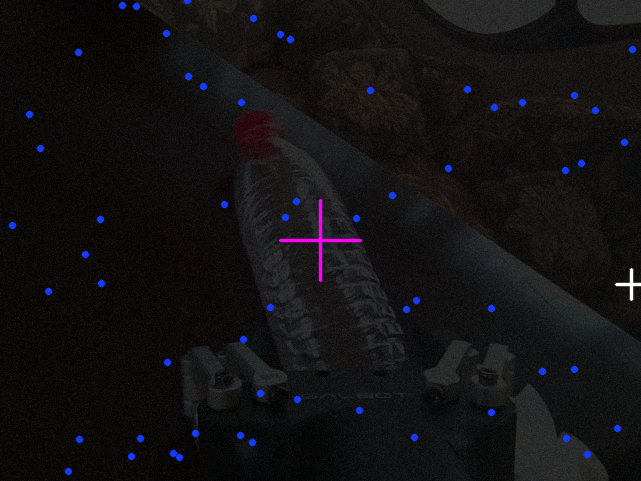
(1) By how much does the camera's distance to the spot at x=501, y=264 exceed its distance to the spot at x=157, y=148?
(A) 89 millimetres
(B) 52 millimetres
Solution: A
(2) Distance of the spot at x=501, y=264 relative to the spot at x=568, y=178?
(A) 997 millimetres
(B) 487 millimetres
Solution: A
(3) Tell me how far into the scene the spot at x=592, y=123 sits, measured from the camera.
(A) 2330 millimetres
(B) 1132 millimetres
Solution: B
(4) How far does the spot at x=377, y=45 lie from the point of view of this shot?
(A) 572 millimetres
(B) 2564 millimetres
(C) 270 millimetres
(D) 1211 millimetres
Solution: D
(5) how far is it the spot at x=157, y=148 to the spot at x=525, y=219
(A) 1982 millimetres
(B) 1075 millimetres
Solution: B
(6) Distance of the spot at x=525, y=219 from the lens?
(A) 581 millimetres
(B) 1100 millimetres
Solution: B
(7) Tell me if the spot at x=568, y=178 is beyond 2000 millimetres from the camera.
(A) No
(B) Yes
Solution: A
